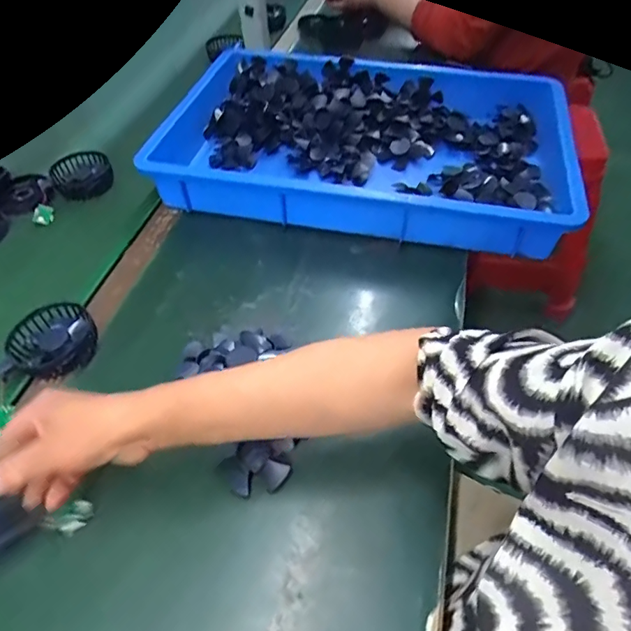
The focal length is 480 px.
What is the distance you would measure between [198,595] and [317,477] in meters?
0.132

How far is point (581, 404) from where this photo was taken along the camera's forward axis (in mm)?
254

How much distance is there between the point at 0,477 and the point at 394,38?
1098 millimetres

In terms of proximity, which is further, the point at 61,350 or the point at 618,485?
the point at 61,350

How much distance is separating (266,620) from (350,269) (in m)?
0.406

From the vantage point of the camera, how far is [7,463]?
0.353m

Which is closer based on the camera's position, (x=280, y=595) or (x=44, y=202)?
(x=280, y=595)

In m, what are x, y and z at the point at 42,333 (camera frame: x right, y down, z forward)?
(-0.299, 0.019, 0.526)

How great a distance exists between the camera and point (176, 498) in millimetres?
425

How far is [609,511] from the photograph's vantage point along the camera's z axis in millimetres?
234

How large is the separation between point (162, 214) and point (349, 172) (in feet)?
0.914

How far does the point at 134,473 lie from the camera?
438 mm

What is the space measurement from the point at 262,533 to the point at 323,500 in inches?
2.31

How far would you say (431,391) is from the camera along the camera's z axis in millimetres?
347

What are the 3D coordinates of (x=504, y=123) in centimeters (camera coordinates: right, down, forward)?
(30.5, -31.0, 77.8)

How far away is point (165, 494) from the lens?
1.400 feet

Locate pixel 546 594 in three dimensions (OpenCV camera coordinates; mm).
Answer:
(120, 145, 251)

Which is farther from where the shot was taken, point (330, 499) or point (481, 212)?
point (481, 212)

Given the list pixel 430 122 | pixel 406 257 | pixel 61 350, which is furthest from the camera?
pixel 430 122

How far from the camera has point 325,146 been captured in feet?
2.457

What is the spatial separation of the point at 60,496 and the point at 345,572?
0.236 metres

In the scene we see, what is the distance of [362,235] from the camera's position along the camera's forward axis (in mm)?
636

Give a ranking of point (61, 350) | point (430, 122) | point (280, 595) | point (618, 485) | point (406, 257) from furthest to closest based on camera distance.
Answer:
1. point (430, 122)
2. point (406, 257)
3. point (61, 350)
4. point (280, 595)
5. point (618, 485)
